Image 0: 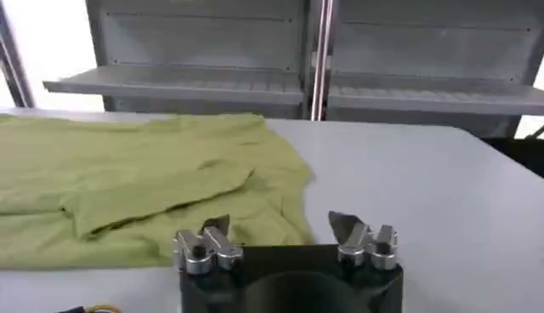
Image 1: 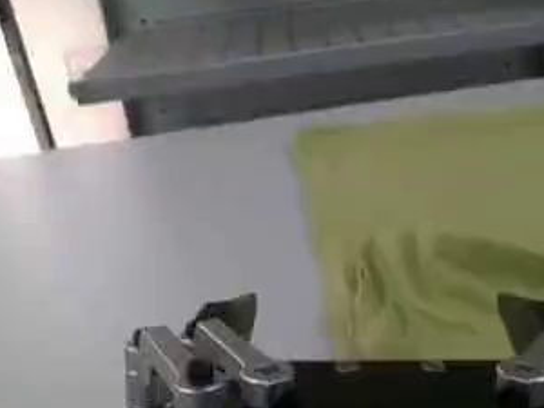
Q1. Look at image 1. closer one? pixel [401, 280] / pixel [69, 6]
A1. Pixel [401, 280]

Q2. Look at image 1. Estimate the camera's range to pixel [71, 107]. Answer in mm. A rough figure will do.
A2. 1553 millimetres

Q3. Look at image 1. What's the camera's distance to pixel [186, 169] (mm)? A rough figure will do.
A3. 444 millimetres

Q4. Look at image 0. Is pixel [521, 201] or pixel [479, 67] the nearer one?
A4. Pixel [521, 201]

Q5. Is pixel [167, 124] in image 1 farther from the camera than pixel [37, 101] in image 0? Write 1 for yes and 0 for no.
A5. 0

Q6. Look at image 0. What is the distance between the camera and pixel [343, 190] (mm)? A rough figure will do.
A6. 314 millimetres

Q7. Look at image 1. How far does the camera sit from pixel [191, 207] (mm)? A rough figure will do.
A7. 390 millimetres

